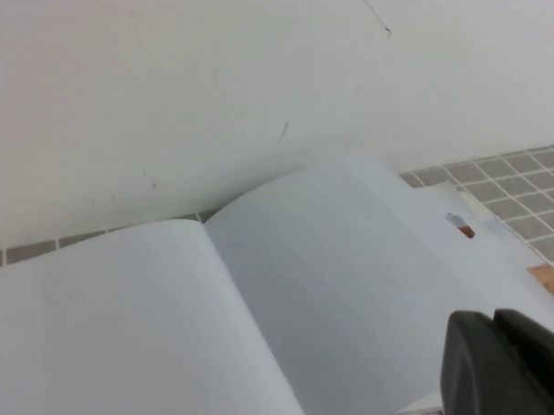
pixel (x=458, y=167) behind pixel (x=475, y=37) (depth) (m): 0.17
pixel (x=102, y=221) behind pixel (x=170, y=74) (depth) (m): 0.08
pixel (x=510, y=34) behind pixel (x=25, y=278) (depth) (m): 0.09
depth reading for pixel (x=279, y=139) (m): 0.61
